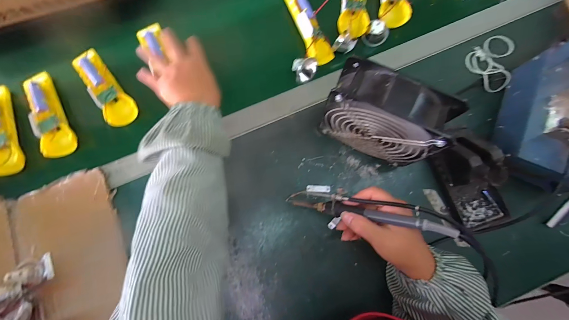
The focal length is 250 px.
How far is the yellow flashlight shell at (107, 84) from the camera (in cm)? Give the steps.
Edge pixels: (82, 53), (129, 124)
Physical size ≈ 15.0 cm
Size in pixels = √((129 - 82)² + (124 - 53)²) = 85 px
Distance = focal length × physical size / size in pixels = 250 × 15.0 / 85 = 44.1 cm
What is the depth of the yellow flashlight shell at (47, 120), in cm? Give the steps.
Edge pixels: (30, 77), (65, 156)
Physical size ≈ 14.9 cm
Size in pixels = √((65 - 30)² + (156 - 77)²) = 86 px
Distance = focal length × physical size / size in pixels = 250 × 14.9 / 86 = 43.3 cm
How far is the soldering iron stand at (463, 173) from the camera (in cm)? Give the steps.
Edge pixels: (468, 129), (468, 228)
Physical size ≈ 14.6 cm
Size in pixels = 228 - 129 = 99 px
Distance = focal length × physical size / size in pixels = 250 × 14.6 / 99 = 36.9 cm
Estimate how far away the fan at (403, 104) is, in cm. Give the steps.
Edge pixels: (331, 90), (452, 144)
Physical size ≈ 18.5 cm
Size in pixels = √((452 - 331)² + (144 - 90)²) = 133 px
Distance = focal length × physical size / size in pixels = 250 × 18.5 / 133 = 34.8 cm
